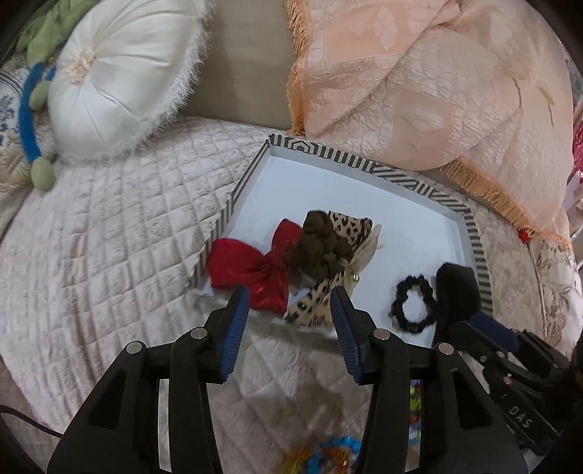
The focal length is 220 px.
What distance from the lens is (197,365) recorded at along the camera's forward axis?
0.200ft

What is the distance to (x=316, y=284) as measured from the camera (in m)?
0.196

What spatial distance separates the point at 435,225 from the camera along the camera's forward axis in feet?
0.931

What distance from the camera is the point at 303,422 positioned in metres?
0.142

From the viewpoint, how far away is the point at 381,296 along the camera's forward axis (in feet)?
0.701

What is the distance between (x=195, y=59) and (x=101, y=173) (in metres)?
0.232

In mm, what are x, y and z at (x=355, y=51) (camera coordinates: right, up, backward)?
(91, 257, -218)

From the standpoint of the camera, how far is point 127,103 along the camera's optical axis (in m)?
0.214

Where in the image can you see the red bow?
(250,267)

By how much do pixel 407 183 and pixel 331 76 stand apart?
189 millimetres

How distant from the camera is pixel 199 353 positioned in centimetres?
6.8

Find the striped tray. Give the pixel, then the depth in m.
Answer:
(402, 193), 0.296 m

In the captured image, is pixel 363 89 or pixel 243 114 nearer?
pixel 363 89

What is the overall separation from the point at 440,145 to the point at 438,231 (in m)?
0.143

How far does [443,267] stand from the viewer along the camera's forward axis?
8.39 inches

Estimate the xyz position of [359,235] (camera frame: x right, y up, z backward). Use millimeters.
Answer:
(72, 4, -220)

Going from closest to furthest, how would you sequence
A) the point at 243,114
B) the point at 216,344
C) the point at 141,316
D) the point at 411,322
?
the point at 216,344 → the point at 141,316 → the point at 411,322 → the point at 243,114

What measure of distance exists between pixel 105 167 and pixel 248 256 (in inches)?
12.11

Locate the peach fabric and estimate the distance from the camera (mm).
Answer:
(437, 80), 223 mm

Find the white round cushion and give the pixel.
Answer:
(120, 83)

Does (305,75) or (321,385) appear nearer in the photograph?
(321,385)
